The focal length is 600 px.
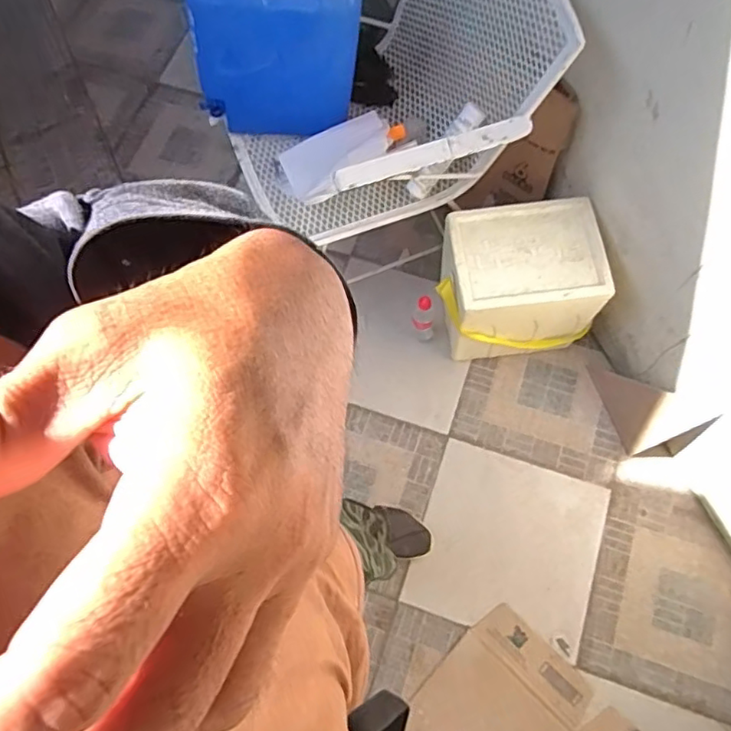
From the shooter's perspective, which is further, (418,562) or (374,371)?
(374,371)

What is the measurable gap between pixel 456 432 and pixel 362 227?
1.892ft

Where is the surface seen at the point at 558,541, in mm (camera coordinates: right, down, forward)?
(465, 423, 1443)

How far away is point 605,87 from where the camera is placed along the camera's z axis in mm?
1217

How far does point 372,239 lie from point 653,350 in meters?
0.845

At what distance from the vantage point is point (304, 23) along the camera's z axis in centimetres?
120.5

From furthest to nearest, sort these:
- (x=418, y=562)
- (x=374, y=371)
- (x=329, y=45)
(x=374, y=371) > (x=418, y=562) > (x=329, y=45)

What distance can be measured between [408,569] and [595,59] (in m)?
1.186

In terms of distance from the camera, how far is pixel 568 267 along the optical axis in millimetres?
1314

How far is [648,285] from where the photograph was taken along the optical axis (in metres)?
1.319

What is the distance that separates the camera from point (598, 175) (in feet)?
4.435

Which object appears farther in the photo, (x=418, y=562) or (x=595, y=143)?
(x=418, y=562)

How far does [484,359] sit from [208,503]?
1555 mm

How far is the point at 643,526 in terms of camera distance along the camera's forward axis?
57.44 inches

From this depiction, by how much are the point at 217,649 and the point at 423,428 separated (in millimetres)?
1461

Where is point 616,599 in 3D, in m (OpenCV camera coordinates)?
(0.586, 0.546, 1.400)

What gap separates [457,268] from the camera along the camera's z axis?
132.8cm

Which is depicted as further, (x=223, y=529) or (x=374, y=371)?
(x=374, y=371)

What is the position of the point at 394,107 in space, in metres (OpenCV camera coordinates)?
(0.073, -0.651, 1.515)

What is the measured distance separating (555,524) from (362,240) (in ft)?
3.136

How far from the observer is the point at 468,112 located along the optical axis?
130.2 centimetres

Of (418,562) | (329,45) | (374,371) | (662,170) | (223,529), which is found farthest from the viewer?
(374,371)

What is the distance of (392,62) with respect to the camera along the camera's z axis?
1.571m
